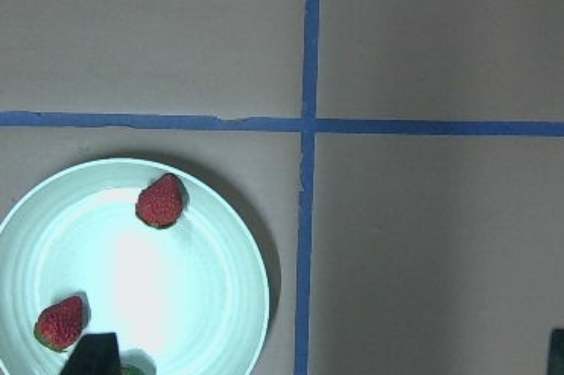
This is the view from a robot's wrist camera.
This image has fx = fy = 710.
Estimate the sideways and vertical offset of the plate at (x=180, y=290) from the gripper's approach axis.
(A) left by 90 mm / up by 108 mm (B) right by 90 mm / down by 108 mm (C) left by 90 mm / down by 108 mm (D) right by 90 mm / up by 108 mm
C
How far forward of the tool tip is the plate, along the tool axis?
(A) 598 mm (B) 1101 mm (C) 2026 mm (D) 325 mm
D
